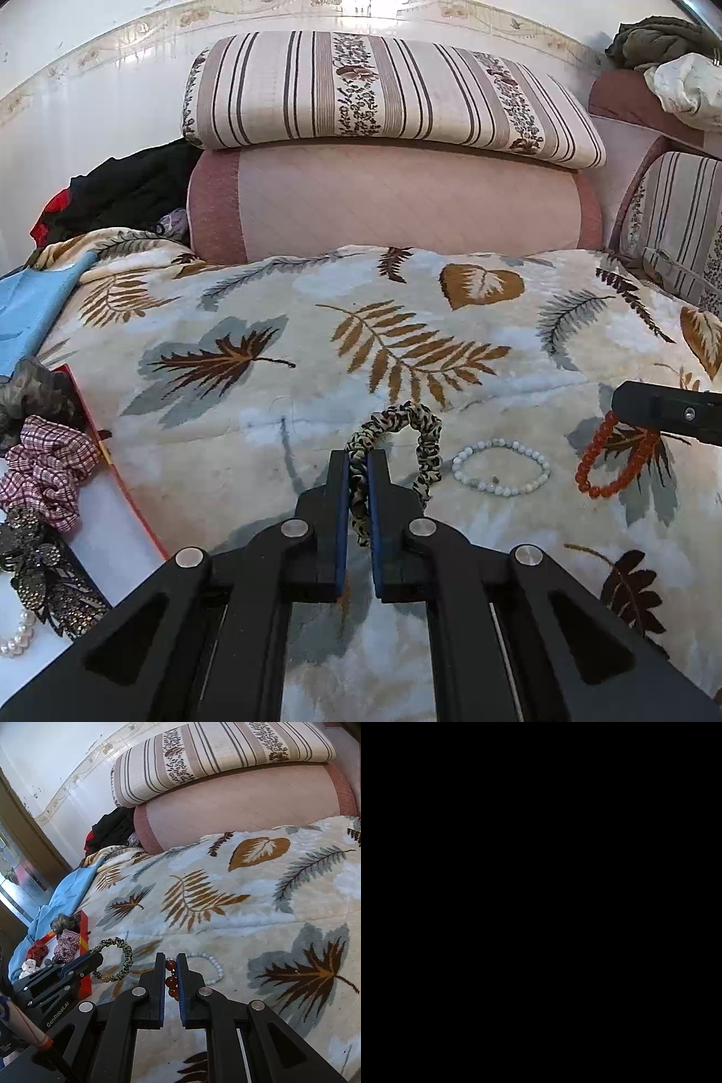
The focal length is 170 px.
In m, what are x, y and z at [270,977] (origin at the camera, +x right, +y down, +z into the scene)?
(0.104, 0.083, 0.160)

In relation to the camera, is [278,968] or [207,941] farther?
[207,941]

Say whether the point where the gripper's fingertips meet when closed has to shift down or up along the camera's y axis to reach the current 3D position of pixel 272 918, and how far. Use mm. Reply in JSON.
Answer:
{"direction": "up", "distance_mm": 25}

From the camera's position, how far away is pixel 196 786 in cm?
42.1

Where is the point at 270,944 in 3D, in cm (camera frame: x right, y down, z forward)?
(11.4, 5.1, 18.9)

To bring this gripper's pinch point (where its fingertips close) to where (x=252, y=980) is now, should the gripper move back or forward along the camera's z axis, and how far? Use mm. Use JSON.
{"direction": "forward", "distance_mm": 42}

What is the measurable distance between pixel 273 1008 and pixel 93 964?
213mm

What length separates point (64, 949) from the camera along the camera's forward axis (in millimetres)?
312

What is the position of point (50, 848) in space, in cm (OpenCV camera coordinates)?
(-98.9, -44.4, 98.8)

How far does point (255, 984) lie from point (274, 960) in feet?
0.122

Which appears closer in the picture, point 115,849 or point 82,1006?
point 82,1006

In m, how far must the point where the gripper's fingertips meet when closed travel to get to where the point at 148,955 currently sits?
0.143

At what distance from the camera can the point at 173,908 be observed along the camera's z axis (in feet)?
1.021

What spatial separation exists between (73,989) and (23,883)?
1222mm

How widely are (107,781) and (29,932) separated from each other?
0.854 meters

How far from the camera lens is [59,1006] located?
0.102 metres

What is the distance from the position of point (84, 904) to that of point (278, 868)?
0.556m

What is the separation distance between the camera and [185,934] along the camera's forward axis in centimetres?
25.7

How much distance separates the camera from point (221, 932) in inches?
9.11

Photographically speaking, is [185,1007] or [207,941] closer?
[185,1007]

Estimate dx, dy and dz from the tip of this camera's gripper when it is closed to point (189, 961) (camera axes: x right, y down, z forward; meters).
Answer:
(0.022, 0.035, 0.096)

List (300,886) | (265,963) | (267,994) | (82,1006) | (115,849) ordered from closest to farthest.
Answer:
1. (82,1006)
2. (267,994)
3. (265,963)
4. (300,886)
5. (115,849)

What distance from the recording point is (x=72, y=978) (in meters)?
0.139

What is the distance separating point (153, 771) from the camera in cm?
39.1

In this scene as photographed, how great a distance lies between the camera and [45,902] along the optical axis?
961 mm

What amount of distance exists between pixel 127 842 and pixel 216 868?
1.557 feet

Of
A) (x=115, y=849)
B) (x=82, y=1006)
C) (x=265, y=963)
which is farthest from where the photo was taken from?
(x=115, y=849)
